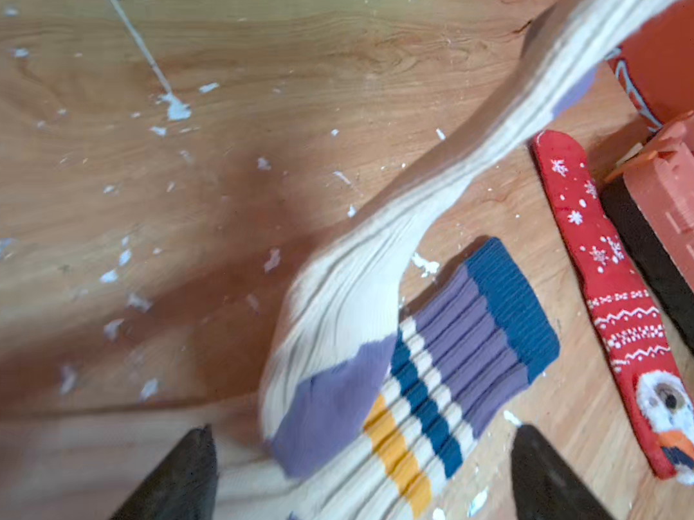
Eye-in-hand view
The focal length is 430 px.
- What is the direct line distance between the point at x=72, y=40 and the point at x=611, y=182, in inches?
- My estimate is 15.1 inches.
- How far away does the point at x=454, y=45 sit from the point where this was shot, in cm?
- Estimated at 32.8 centimetres.
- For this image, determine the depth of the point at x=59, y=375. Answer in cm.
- Roughly 14.0 centimetres.
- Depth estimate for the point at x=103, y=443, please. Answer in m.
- Maybe 0.141 metres.
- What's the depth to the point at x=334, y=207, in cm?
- Around 21.7 centimetres.
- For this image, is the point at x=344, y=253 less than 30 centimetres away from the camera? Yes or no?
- yes
